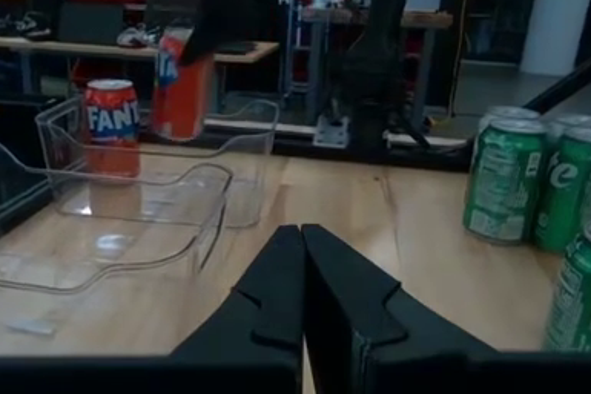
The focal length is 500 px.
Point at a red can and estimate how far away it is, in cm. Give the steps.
Pixel: (111, 94)
Opposite edges: (88, 128), (138, 128)
Size in pixels = 138 − 88 = 50 px
True size ≈ 6.1 cm
Depth = focal length × true size / size in pixels = 500 × 6.1 / 50 = 61.0 cm
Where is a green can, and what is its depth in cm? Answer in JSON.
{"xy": [510, 144], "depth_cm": 49.9}
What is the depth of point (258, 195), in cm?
62.3
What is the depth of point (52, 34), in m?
3.013
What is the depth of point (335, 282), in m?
0.077
